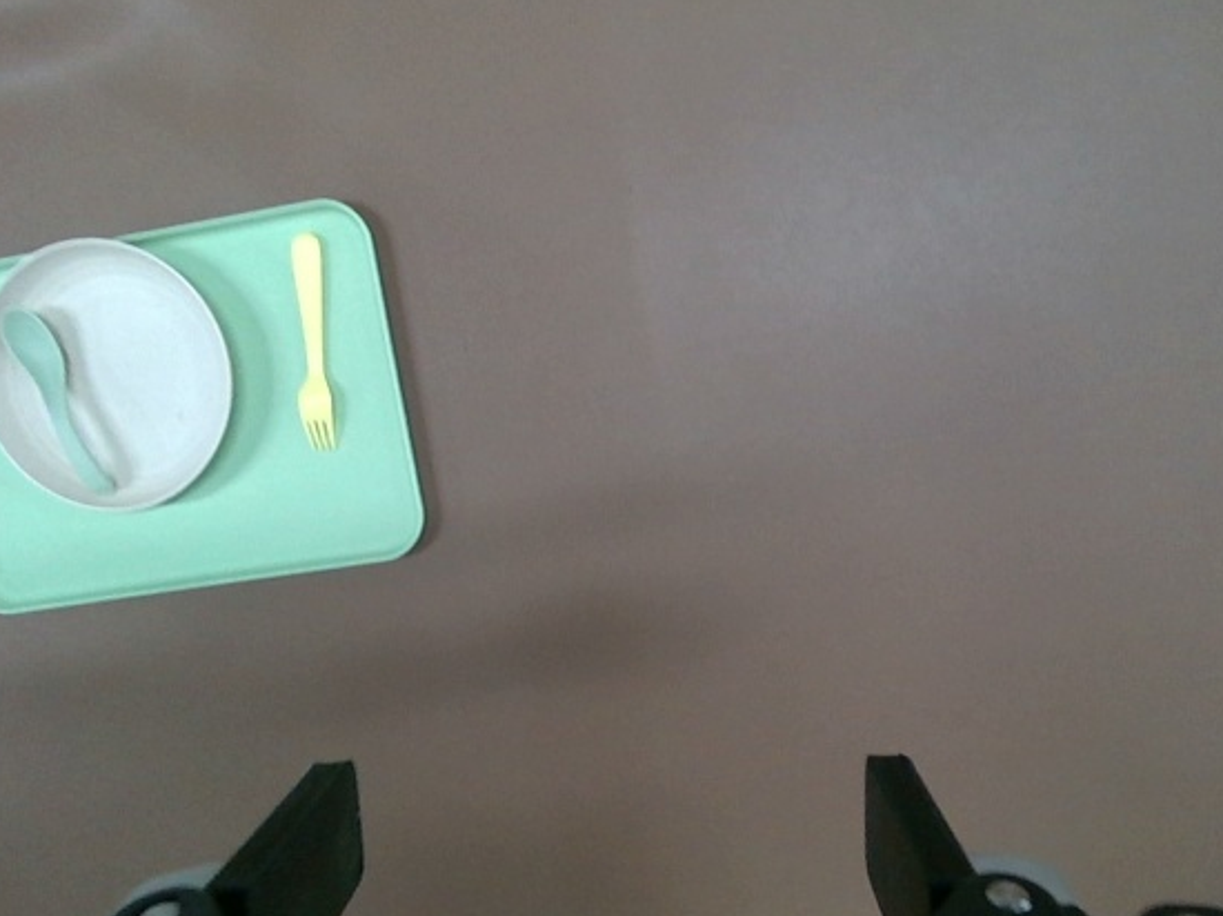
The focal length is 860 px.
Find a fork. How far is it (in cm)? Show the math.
Pixel: (305, 254)
Edge pixels: (302, 234), (319, 449)
Apparent size = sqrt((319 - 302)^2 + (449 - 234)^2) = 216 px
Real size ≈ 15.6 cm
Depth = focal length * real size / apparent size = 860 * 15.6 / 216 = 62.1 cm
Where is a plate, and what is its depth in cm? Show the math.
Pixel: (143, 343)
Edge pixels: (47, 487), (160, 260)
Apparent size = sqrt((160 - 47)^2 + (487 - 260)^2) = 254 px
Real size ≈ 19.2 cm
Depth = focal length * real size / apparent size = 860 * 19.2 / 254 = 65.0 cm
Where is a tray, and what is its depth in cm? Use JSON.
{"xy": [276, 508], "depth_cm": 64.6}
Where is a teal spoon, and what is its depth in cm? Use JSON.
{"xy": [34, 343], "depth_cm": 63.1}
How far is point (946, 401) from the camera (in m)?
0.60
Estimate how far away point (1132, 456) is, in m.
0.59
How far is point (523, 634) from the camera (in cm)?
64.5
